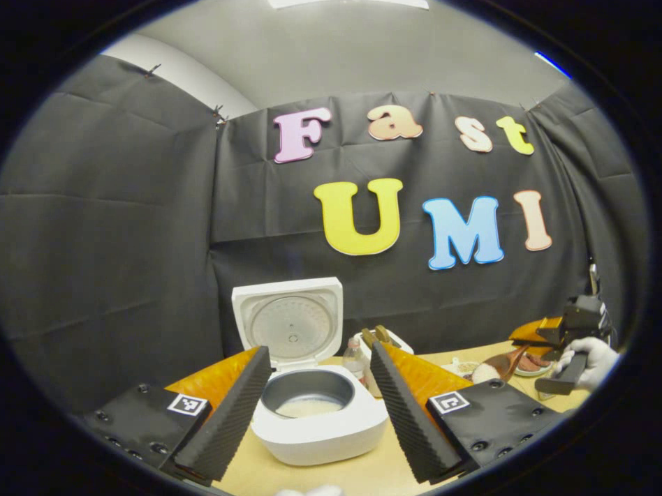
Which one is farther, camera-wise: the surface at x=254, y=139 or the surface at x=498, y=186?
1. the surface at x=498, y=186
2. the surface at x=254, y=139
2
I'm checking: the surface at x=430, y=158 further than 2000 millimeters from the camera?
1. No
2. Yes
1
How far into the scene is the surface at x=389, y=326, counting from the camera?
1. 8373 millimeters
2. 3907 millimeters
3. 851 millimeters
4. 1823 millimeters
3
